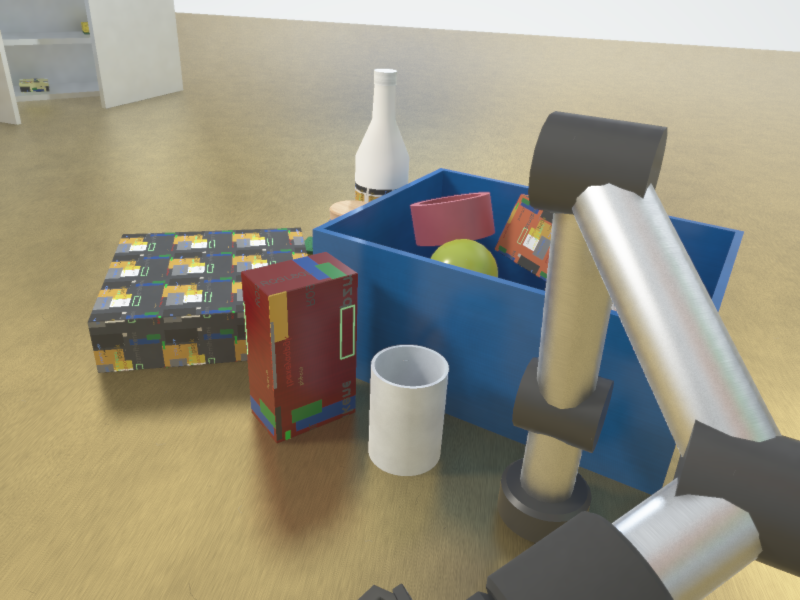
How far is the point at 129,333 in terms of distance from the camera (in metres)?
0.71

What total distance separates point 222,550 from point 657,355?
38.1cm

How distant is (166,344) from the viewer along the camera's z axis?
28.63 inches

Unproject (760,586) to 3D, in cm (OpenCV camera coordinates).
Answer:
(28.9, 23.0, 51.2)

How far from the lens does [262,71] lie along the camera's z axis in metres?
2.66

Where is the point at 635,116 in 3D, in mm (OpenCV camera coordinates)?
(809, -630, 2193)

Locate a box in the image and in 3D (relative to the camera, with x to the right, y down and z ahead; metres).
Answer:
[181,296], at (-0.258, -0.004, 0.755)

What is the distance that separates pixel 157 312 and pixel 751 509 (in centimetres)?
61.8

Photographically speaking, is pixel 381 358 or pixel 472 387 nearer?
pixel 381 358

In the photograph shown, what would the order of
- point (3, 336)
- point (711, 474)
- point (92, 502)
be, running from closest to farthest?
point (711, 474)
point (92, 502)
point (3, 336)

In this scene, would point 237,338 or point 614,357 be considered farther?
point 237,338

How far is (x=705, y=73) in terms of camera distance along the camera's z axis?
3279 millimetres

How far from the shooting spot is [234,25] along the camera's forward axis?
431.2 centimetres

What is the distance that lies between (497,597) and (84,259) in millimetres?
909

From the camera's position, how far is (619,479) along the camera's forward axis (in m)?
0.61

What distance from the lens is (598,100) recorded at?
2.43 metres

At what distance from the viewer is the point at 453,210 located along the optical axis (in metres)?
0.73

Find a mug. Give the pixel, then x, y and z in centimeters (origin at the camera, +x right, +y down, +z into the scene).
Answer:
(407, 409), at (0.7, 9.7, 56.7)

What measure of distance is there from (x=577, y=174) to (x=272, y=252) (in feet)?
1.94
